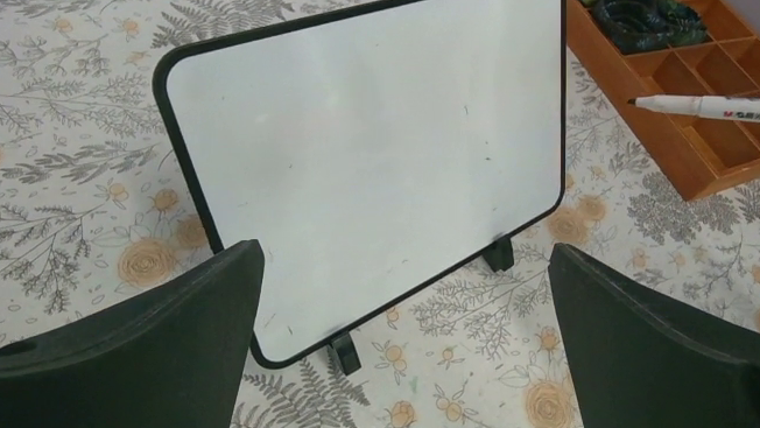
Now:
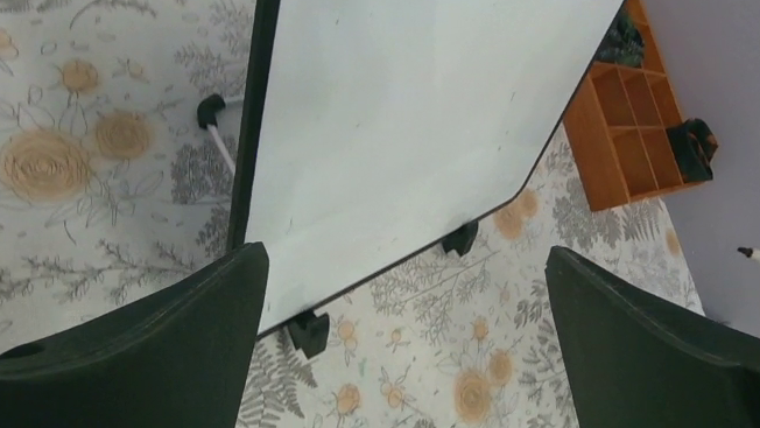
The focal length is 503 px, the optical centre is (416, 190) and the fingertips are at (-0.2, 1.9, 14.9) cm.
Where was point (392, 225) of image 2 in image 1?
[395, 249]
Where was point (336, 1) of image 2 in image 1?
[214, 85]
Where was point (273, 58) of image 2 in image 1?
[184, 136]
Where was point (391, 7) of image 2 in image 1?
[265, 76]
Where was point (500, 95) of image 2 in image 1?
[448, 112]
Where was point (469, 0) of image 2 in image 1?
[346, 49]
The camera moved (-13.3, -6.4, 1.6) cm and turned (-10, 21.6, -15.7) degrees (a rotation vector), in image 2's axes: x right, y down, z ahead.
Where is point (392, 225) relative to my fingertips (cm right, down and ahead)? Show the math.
In image 1: (395, 249)
Lens distortion: small
With the camera's turn undone = (395, 249) rotated by (10, -21.6, 15.7) degrees = (190, 126)
Parallax in x = 190 - 392 = -202 px
Pixels from centre = 190 - 416 = -226 px
Depth = (focal length * move right - pixels from centre * move ahead) / parallax = (503 * (-13.3) - (-226) * 1.6) / (-202) = (-6689.9 - (-361.6)) / (-202) = -6328.3 / (-202) = 31.3 cm
Right of the camera = (x - centre x) * depth / focal length = (392 - 416) * 31.3 / 503 = -1.5 cm
Down from the camera = (y - centre y) * depth / focal length = (225 - 190) * 31.3 / 503 = 2.2 cm
From the fingertips = (right, down, depth) - fingertips = (-1.5, 2.2, 31.3) - (-0.2, 1.9, 14.9) = (-1.3, 0.3, 16.4) cm
Would closing now pinch that exact spot? no
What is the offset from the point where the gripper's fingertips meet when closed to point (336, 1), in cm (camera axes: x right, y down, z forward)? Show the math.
In image 1: (214, 85)
Lens distortion: small
With the camera's turn undone = (214, 85) rotated by (10, -21.6, 15.7) degrees = (-18, -157)
Parallax in x = -18 - 336 = -354 px
Pixels from centre = -18 - 416 = -434 px
Depth = (focal length * move right - pixels from centre * move ahead) / parallax = (503 * (-13.3) - (-434) * 1.6) / (-354) = (-6689.9 - (-694.4)) / (-354) = -5995.5 / (-354) = 16.9 cm
Right of the camera = (x - centre x) * depth / focal length = (336 - 416) * 16.9 / 503 = -2.7 cm
Down from the camera = (y - centre y) * depth / focal length = (1 - 190) * 16.9 / 503 = -6.4 cm
From the fingertips = (right, down, depth) - fingertips = (-2.7, -6.4, 16.9) - (-0.2, 1.9, 14.9) = (-2.5, -8.3, 2.0) cm
Would closing now pinch that exact spot? no
